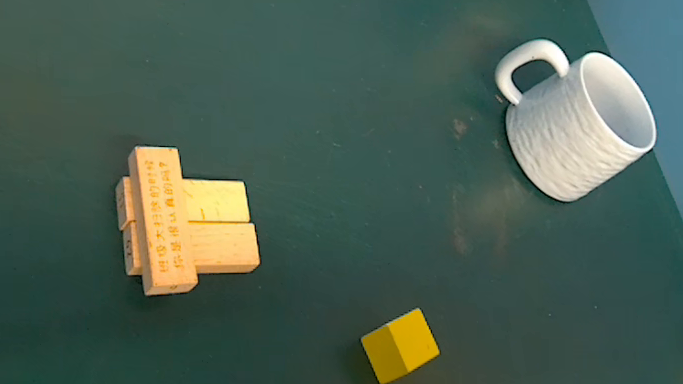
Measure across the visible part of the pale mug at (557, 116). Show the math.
Actual size ≈ 12.3 cm
Opposite edges: (511, 147), (625, 71)
Apparent size = √((625 - 511)² + (147 - 71)²) = 137 px
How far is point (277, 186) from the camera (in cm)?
44.0
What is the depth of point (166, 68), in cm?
43.2
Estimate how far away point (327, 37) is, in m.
0.53
